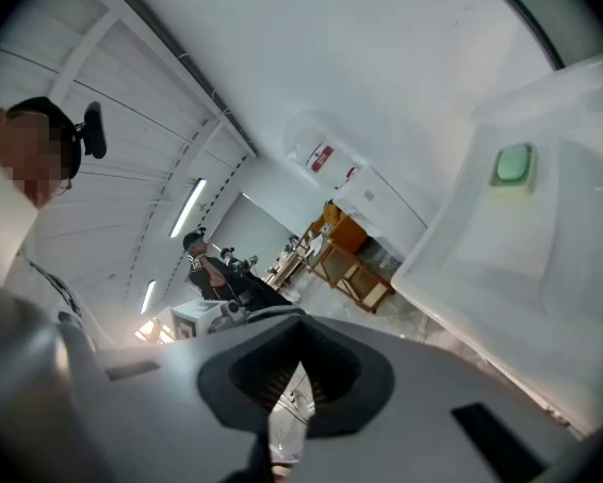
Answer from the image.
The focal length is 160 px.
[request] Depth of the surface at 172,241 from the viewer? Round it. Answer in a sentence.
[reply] The range from the camera to the surface at 172,241 is 309 centimeters.
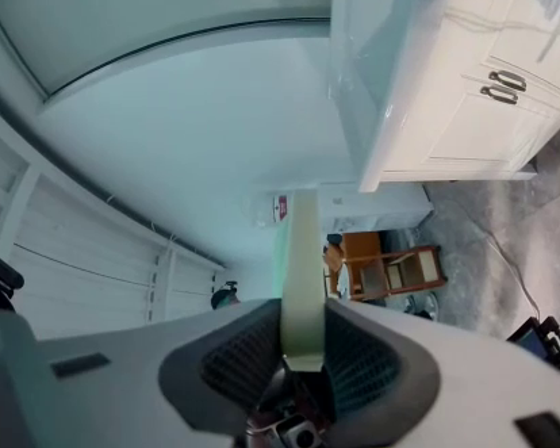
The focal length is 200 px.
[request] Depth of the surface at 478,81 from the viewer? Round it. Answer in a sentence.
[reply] The range from the camera to the surface at 478,81 is 22 centimeters.
